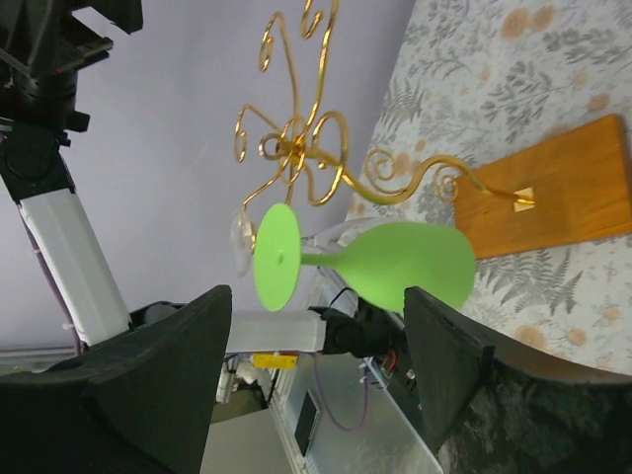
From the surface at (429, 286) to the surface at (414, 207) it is 36.9 cm.
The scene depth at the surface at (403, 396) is 64.3 cm.
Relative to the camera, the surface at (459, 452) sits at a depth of 8.9 cm.
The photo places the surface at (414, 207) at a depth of 65.8 cm.
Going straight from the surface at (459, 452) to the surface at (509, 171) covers 45.9 cm.
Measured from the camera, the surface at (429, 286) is 30.9 cm away.
